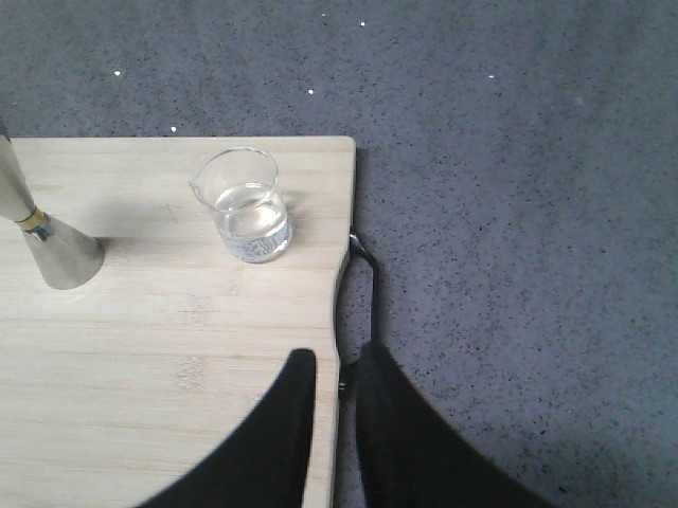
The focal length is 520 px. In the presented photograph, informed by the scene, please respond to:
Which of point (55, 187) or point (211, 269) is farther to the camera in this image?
point (55, 187)

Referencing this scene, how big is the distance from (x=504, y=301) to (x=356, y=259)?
9.8 centimetres

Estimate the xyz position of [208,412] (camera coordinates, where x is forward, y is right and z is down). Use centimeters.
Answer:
(28.1, -7.2, 9.1)

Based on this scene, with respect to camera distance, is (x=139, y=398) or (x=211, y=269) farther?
(x=211, y=269)

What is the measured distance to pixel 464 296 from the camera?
1.076 ft

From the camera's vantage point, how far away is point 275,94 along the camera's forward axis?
0.453 m

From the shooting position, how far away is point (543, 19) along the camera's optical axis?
0.478 m

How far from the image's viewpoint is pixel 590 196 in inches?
14.28

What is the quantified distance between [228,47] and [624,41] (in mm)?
355

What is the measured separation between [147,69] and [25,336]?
0.277m

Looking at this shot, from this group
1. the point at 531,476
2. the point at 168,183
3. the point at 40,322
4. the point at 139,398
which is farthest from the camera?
the point at 168,183

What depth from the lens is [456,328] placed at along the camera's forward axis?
316mm

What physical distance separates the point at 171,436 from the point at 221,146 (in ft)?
0.700

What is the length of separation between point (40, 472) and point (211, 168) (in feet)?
0.606

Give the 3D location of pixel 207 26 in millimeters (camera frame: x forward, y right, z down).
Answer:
(518, -134, -214)

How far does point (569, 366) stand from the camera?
0.298 m

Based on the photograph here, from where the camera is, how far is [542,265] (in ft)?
1.102

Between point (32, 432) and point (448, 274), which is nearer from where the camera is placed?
point (32, 432)

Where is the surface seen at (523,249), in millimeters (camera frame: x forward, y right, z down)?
(344, 120, 4)

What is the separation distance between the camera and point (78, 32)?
1.739 feet

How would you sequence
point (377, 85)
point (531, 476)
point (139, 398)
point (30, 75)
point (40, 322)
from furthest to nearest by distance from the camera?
point (30, 75) → point (377, 85) → point (40, 322) → point (139, 398) → point (531, 476)

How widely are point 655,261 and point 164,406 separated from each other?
12.12 inches

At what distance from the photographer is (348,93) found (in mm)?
445
